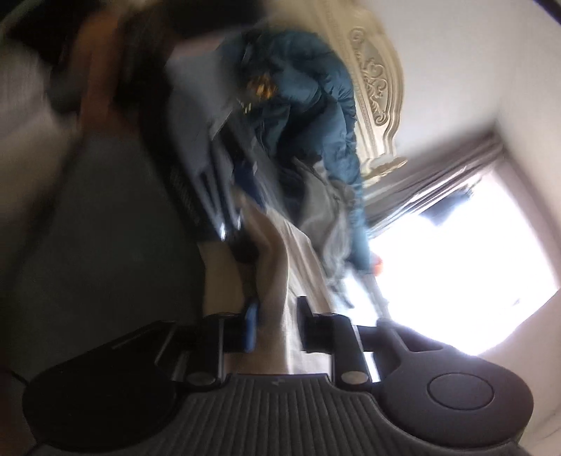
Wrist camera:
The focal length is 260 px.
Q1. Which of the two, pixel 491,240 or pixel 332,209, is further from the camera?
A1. pixel 491,240

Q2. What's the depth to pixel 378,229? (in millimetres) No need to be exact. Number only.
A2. 2088

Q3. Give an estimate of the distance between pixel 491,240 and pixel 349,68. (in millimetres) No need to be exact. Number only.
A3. 2279

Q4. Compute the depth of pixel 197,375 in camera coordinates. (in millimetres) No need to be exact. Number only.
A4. 57

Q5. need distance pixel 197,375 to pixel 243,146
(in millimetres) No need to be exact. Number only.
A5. 169

